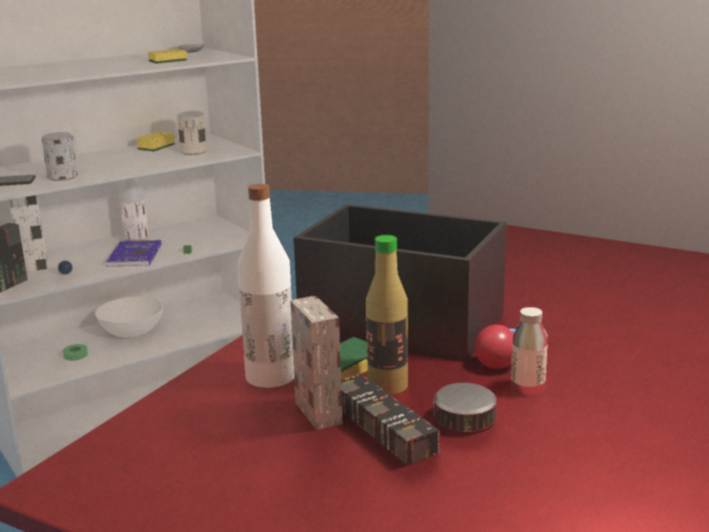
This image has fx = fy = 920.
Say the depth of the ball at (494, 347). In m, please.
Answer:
Roughly 1.38 m
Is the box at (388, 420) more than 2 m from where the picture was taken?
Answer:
No
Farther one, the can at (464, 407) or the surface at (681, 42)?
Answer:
The surface at (681, 42)
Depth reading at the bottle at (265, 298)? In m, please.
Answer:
Roughly 1.32 m
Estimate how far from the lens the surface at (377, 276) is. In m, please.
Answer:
Roughly 1.30 m
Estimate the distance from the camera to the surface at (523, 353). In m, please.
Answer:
Roughly 1.31 m
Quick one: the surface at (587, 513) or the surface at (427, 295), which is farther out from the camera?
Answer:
The surface at (427, 295)
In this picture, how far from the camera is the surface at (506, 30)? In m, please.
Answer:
Roughly 1.93 m
